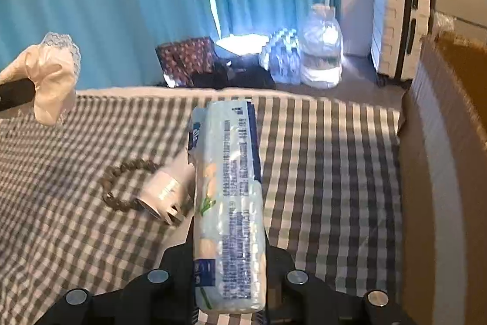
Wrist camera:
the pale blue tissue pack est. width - 2.2 centimeters
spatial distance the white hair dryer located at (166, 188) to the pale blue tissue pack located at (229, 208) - 18.6 centimeters
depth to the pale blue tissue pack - 8.5 centimeters
